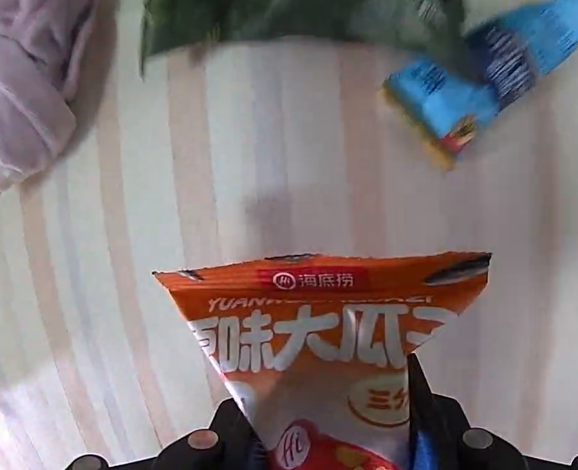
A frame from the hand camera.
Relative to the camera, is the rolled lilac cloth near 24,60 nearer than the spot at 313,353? no
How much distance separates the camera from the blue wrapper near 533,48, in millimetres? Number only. 104
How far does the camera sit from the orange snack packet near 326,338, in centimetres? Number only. 7.8
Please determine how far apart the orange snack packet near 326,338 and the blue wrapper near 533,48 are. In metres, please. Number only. 0.115
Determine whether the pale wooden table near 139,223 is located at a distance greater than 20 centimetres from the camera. no
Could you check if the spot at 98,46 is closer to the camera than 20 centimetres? yes
